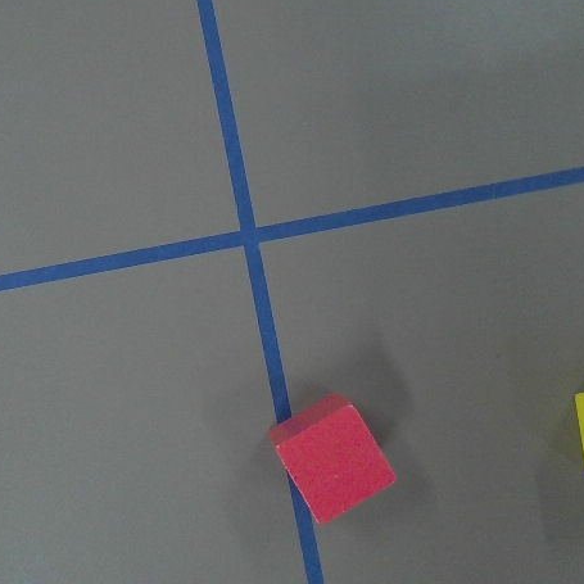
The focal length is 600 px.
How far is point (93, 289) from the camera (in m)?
0.388
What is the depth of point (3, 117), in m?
0.392
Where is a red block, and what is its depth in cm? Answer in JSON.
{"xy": [333, 458], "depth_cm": 33.9}
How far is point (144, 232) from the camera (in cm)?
38.9
